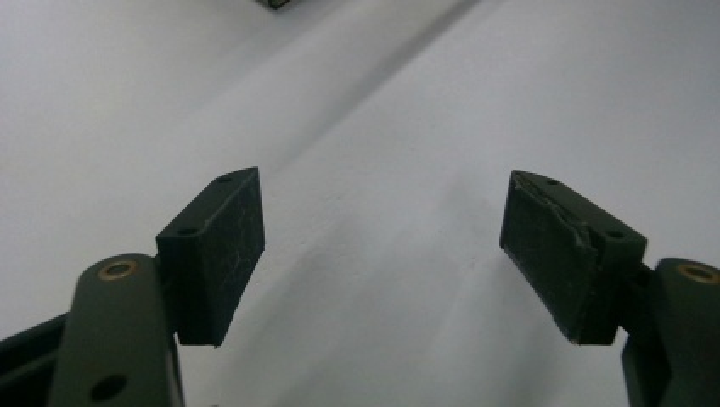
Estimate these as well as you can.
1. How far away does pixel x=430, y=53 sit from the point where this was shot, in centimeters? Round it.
16
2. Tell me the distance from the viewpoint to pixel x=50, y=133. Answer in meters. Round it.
0.17
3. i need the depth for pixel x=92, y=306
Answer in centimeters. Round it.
6
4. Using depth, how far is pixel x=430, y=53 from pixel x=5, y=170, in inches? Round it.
8
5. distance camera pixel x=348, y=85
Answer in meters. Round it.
0.16
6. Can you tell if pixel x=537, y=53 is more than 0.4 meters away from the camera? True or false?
False
